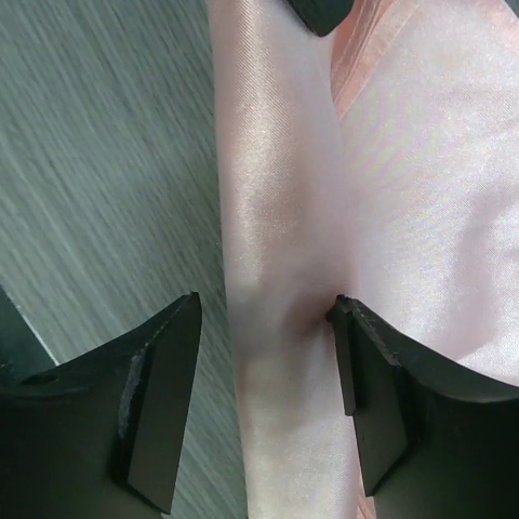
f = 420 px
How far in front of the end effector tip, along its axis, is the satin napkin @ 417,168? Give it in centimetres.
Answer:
5.0
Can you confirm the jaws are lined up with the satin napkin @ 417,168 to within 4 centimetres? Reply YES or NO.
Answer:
NO.
